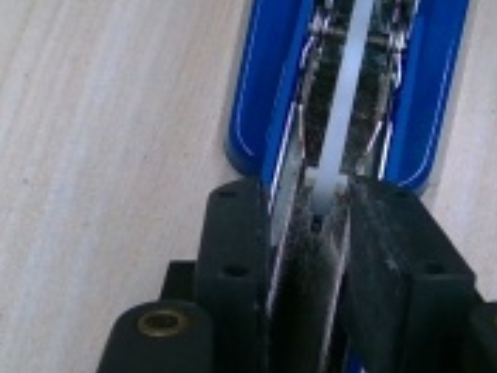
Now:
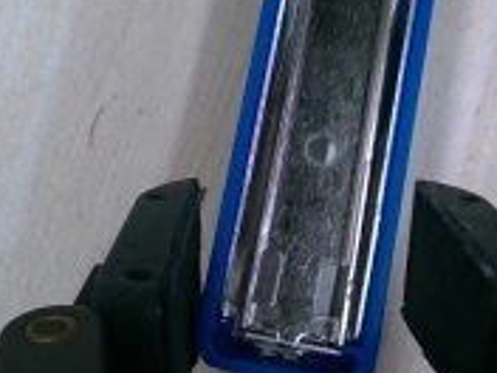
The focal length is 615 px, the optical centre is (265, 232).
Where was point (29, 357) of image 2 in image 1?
on the gripper
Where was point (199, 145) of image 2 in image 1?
hidden
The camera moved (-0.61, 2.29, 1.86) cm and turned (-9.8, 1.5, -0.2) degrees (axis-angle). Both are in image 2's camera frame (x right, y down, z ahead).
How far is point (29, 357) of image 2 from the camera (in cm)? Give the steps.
In image 1: it moves with the camera, so can't triangulate
Estimated depth ≈ 6.5 cm
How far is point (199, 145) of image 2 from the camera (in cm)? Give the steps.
In image 1: hidden, so can't triangulate
Estimated depth ≈ 12.3 cm
